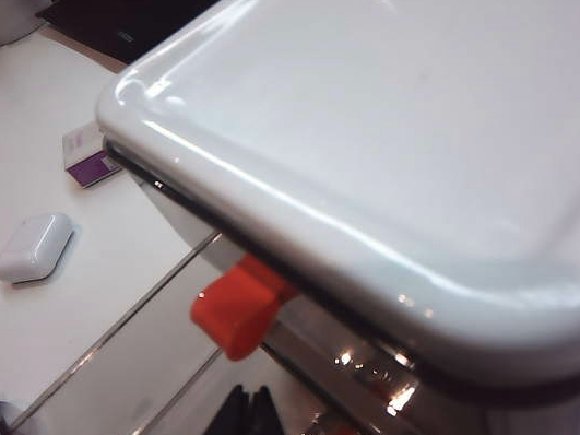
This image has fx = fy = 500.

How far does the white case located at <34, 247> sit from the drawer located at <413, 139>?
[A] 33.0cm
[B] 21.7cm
A
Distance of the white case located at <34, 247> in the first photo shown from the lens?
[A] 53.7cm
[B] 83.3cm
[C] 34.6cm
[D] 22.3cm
C
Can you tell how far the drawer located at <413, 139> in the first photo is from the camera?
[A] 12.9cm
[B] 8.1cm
B
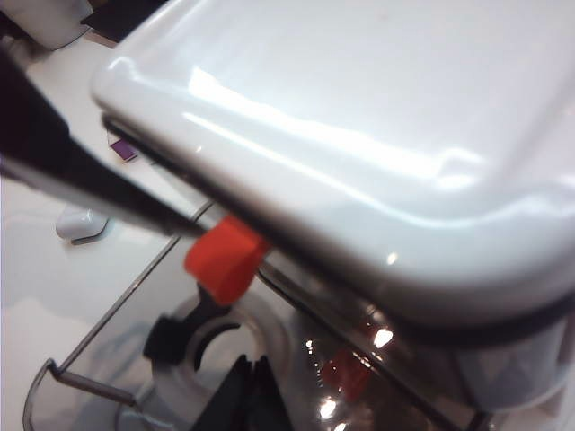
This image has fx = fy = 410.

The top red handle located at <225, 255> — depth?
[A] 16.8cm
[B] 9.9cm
B
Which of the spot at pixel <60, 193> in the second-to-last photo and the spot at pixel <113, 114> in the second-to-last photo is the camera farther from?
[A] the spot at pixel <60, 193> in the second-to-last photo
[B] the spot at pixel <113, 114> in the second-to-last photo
A
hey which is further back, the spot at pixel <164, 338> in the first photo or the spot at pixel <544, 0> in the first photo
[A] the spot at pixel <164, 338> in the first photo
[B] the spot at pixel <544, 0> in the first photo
A
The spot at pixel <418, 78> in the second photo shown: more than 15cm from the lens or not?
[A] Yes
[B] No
B
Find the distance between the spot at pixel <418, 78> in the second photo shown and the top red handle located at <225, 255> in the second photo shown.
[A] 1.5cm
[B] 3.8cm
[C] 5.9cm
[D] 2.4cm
C
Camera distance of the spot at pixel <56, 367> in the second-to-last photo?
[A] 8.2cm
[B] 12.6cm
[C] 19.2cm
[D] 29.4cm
D
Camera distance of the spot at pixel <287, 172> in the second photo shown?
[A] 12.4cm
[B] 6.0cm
B
